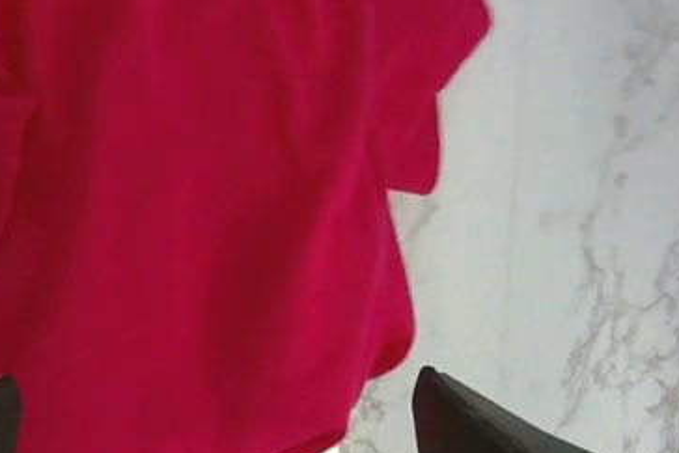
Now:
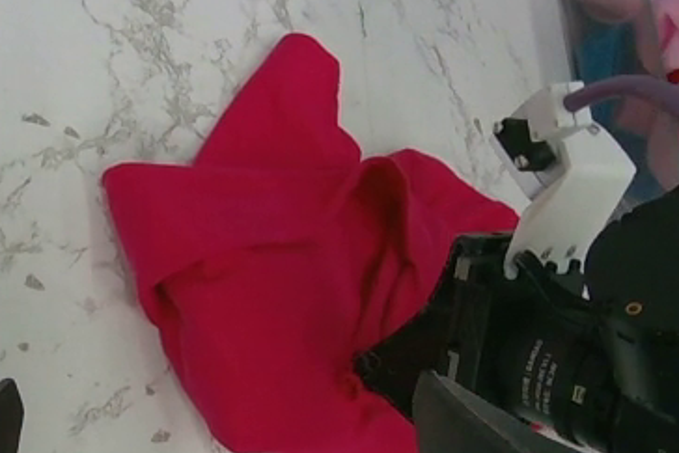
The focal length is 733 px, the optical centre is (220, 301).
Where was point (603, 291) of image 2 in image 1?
moved
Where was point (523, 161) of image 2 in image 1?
moved
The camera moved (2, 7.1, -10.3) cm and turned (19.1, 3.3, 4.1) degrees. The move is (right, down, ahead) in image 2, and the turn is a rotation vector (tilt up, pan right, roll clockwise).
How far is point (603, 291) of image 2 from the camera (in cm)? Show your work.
Match in image 1: it moved, so can't triangulate
Depth ~ 22.2 cm
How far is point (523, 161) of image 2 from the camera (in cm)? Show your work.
Match in image 1: it moved, so can't triangulate
Depth ~ 30.7 cm
